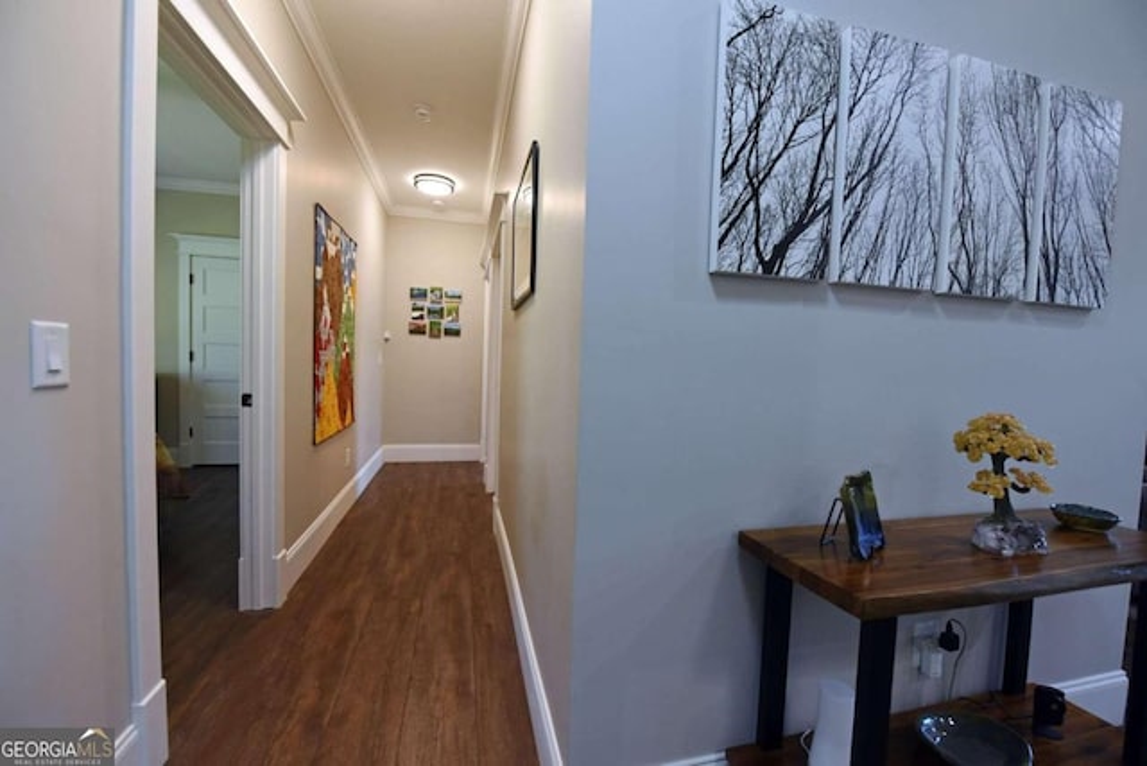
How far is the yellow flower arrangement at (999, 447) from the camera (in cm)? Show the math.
Edges: (954, 448), (1054, 448)
Physical size ≈ 24.6 cm
Size in the image = 1054 − 954 = 100 px
Focal length ≈ 480 px
Depth = focal length × physical size / size in the image = 480 × 24.6 / 100 = 118.1 cm
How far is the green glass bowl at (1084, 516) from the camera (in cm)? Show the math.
Edges: (1050, 510), (1119, 522)
Physical size ≈ 19.2 cm
Size in the image = √((1119 − 1050)² + (522 − 510)²) = 70 px
Depth = focal length × physical size / size in the image = 480 × 19.2 / 70 = 131.7 cm
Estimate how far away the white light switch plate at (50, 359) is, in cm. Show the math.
Edges: (49, 320), (51, 388)
Physical size ≈ 14.1 cm
Size in the image = √((51 − 49)² + (388 − 320)²) = 68 px
Depth = focal length × physical size / size in the image = 480 × 14.1 / 68 = 99.5 cm
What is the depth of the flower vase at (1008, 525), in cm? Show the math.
Edges: (971, 536), (1046, 536)
Physical size ≈ 18.2 cm
Size in the image = 1046 − 971 = 75 px
Depth = focal length × physical size / size in the image = 480 × 18.2 / 75 = 116.5 cm
